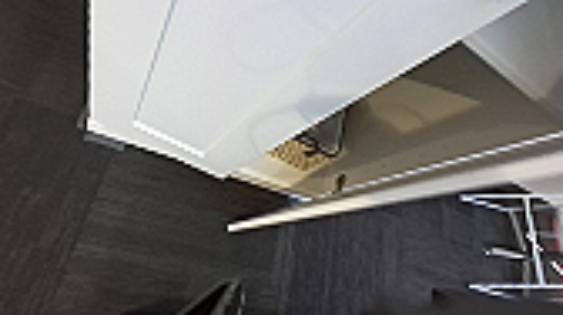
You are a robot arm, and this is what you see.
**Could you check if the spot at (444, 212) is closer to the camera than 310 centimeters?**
Yep

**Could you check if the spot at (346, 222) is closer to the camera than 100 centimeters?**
Nope

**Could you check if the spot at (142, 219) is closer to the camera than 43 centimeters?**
Nope

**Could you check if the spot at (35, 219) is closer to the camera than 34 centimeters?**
Nope

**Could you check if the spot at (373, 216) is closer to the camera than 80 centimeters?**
Nope

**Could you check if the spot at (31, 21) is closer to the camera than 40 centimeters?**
Nope

